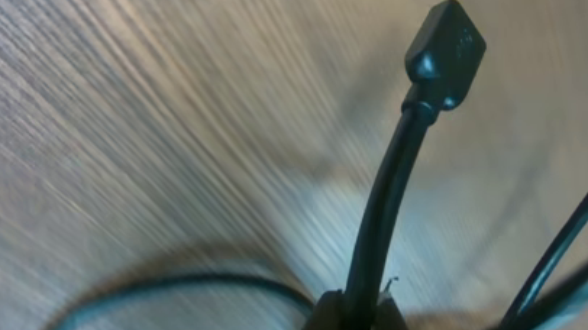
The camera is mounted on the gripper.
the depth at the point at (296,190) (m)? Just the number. 0.170
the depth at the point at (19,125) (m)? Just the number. 0.135
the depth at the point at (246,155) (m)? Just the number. 0.158
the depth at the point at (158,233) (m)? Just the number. 0.162
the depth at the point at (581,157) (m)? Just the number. 0.210
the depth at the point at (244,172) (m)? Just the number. 0.161
